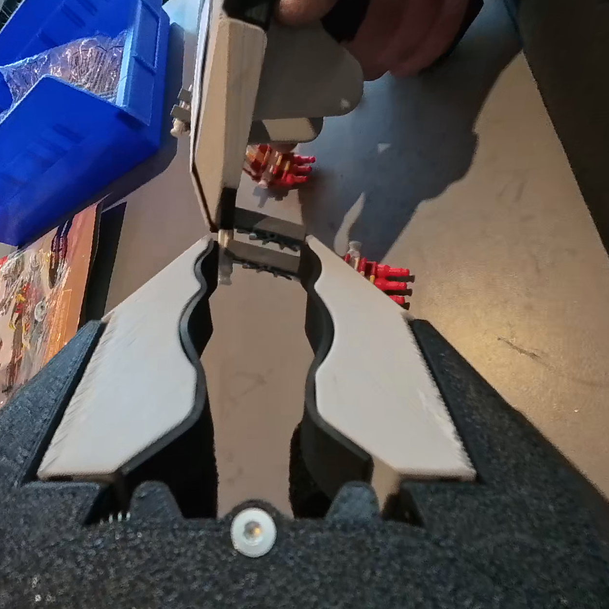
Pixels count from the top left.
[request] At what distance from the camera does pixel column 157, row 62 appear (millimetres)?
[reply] 321
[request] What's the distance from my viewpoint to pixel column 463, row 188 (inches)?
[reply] 7.1
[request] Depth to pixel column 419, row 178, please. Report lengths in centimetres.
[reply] 19.4
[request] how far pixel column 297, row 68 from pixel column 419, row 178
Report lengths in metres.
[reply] 0.086
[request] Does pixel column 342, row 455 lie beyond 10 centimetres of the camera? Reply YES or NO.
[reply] NO.
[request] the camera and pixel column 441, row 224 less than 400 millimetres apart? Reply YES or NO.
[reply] YES.
